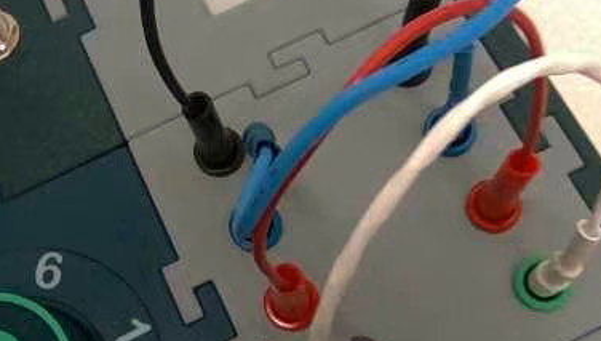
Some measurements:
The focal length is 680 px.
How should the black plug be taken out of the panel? Grip the plug's stiff body and pull it straight out, rather than tugging on the thin cable.
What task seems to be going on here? Someone or something seems to be plugging in or unplugging coloured cables on a panel.
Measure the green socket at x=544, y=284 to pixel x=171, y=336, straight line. Best guess: 3.6 inches.
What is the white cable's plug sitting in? The white cable's plug is in a green-rimmed socket on the grey panel.
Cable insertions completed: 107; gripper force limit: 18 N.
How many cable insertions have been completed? 107 insertions
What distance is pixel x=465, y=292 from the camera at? It's about 6.6 inches away.
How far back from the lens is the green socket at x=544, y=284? Depth: 6.2 inches.
